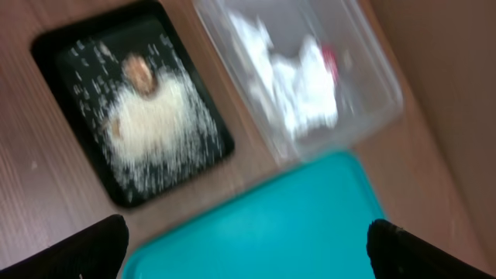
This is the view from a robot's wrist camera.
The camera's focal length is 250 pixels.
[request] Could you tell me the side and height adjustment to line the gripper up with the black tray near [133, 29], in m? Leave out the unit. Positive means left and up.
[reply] [0.182, 0.056]
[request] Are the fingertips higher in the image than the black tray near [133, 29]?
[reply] no
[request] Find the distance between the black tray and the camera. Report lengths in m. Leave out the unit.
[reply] 0.393
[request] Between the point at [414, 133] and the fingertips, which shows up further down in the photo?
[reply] the fingertips
